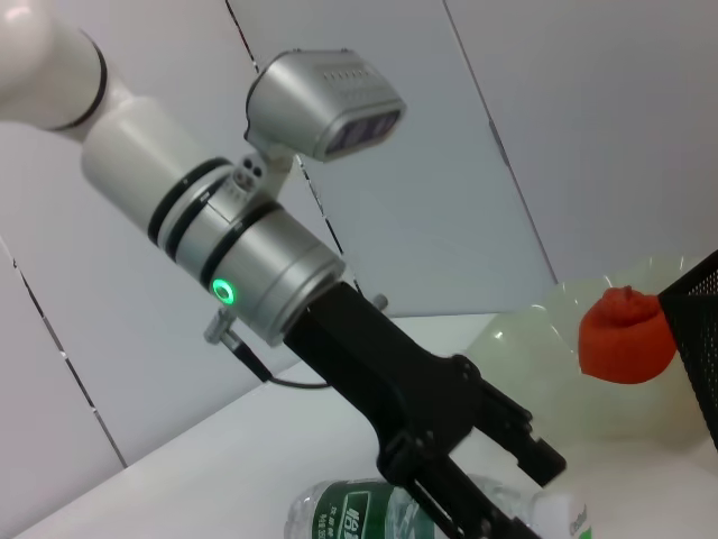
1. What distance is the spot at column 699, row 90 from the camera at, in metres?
Around 0.499 m.
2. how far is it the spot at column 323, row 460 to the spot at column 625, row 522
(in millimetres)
I get 313 mm.
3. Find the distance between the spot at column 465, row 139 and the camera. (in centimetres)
It's about 71.2 cm away.
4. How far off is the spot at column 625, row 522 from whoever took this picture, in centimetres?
About 36.2 cm from the camera.
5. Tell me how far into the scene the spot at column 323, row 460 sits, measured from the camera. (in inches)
I'd say 24.3 in.
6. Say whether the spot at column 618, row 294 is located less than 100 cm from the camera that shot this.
Yes
